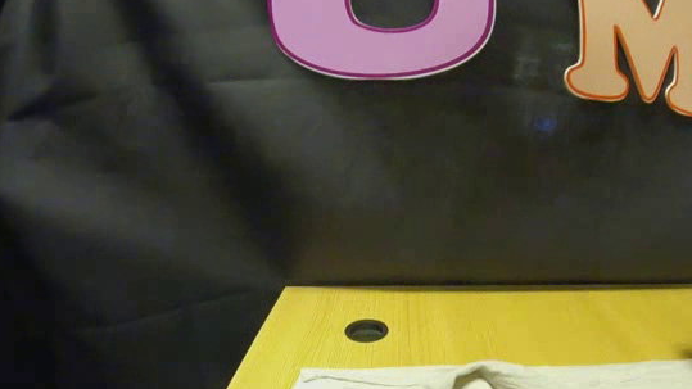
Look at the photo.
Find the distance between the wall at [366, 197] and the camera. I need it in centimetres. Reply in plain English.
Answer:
The wall at [366, 197] sits about 54.9 cm away.
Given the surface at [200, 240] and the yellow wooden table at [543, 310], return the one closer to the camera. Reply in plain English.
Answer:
Should be the yellow wooden table at [543, 310].
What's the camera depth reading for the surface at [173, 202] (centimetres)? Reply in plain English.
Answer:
Somewhere near 54.8 cm.
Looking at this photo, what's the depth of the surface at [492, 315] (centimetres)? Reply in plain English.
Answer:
About 48.4 cm from the camera.
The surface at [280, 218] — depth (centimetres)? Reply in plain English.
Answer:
56.9 cm or so.
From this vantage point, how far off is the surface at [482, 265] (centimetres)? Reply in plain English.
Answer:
The surface at [482, 265] sits about 56.9 cm away.
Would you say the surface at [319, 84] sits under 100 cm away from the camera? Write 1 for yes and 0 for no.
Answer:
1
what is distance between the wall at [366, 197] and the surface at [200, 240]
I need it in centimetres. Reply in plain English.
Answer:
Estimated: 24.6 cm.
